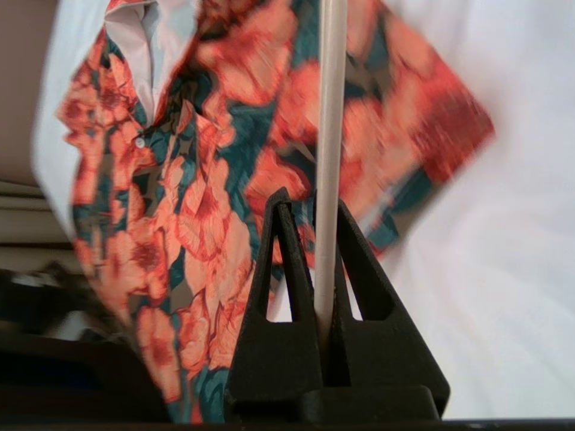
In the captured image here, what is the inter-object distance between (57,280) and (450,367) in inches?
29.00

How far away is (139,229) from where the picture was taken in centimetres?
43.4

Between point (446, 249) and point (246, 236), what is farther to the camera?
point (246, 236)

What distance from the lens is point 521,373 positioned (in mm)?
168

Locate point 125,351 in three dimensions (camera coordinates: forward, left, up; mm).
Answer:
(560, 241, -201)

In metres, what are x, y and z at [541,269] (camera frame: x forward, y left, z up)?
(0.165, -0.108, -0.023)

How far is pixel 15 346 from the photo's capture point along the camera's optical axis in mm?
428

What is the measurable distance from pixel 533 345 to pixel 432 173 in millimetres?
87

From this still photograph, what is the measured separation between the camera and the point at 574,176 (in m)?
0.16

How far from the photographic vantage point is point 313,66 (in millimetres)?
260

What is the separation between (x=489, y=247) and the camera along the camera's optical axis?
0.18m

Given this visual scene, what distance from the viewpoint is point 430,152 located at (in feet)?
0.61

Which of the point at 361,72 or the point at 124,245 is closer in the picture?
the point at 361,72

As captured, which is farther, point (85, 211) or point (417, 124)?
point (85, 211)

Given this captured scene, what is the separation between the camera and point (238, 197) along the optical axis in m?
0.30

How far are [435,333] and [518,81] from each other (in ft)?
0.41

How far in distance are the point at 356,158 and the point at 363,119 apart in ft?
0.08

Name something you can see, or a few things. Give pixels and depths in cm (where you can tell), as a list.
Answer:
- shirt [191,197]: 36.4 cm
- hanger [329,120]
